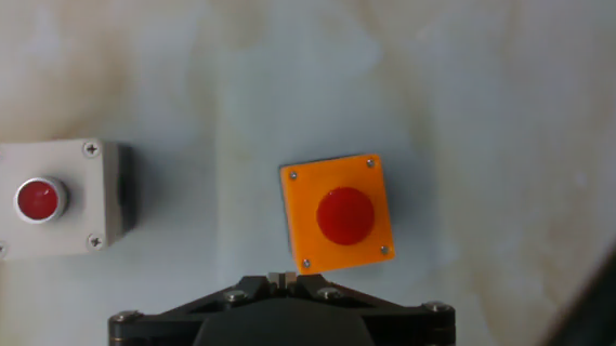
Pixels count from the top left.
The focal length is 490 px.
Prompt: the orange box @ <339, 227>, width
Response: 2.6 in

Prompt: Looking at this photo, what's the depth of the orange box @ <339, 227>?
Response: 12.1 in

